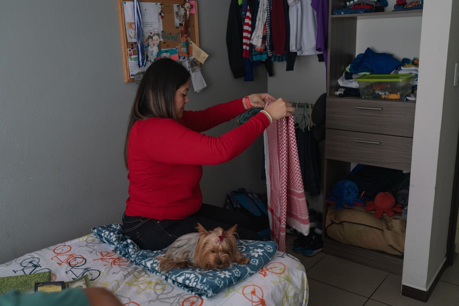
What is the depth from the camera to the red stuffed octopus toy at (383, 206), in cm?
271.7
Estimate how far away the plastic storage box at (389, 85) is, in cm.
258.4
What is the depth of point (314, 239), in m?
3.07
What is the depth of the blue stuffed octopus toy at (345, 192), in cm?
289.6
